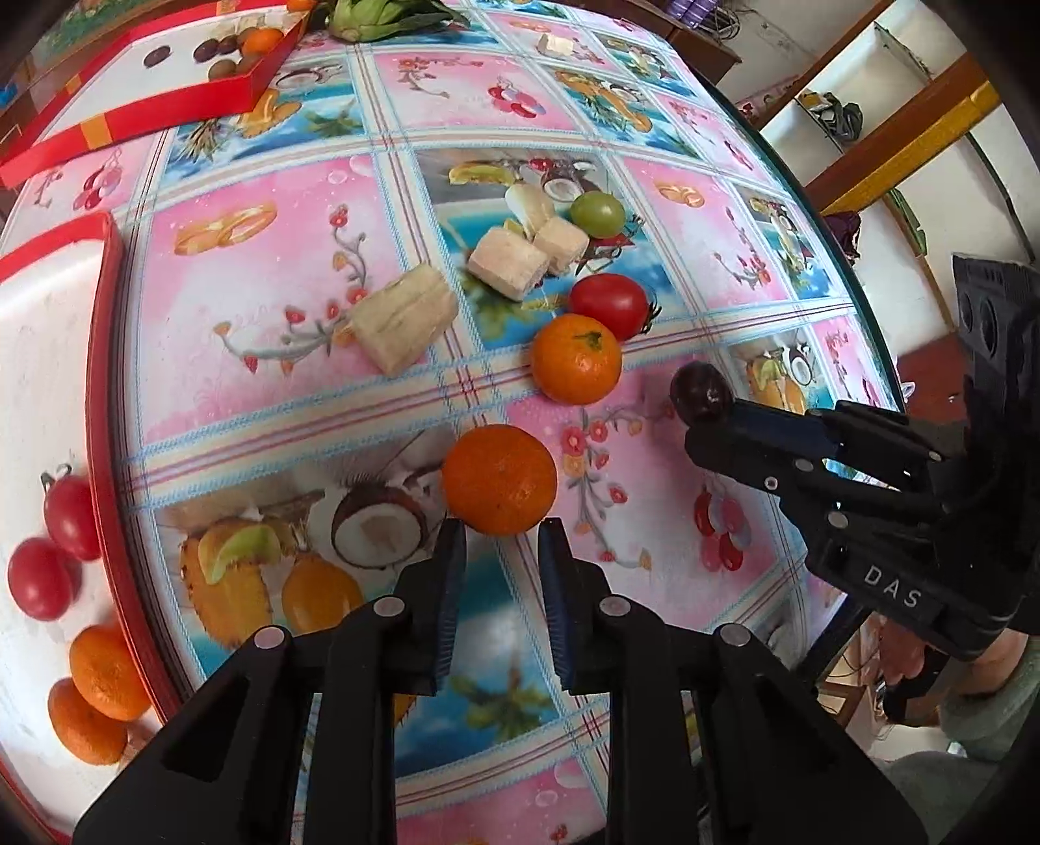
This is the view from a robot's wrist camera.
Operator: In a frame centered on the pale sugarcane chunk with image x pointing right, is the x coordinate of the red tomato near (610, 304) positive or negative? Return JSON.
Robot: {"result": "positive"}
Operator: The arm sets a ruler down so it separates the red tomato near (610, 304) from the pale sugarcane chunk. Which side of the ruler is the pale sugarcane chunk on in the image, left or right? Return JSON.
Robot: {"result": "left"}
